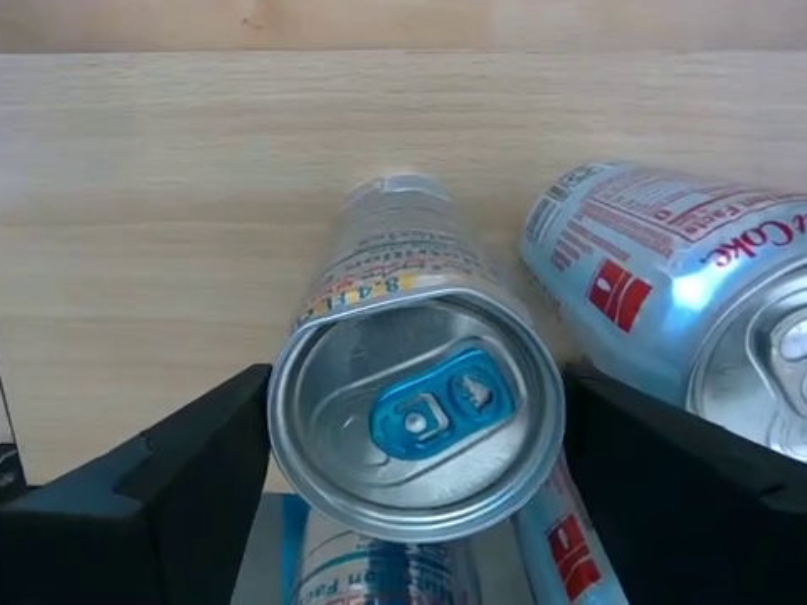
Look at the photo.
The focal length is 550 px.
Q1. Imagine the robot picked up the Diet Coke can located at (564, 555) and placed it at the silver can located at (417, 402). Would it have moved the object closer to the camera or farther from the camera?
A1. closer

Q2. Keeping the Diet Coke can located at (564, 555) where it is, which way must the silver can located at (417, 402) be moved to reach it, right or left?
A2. right

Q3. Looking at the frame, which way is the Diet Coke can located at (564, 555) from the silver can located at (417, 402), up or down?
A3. down

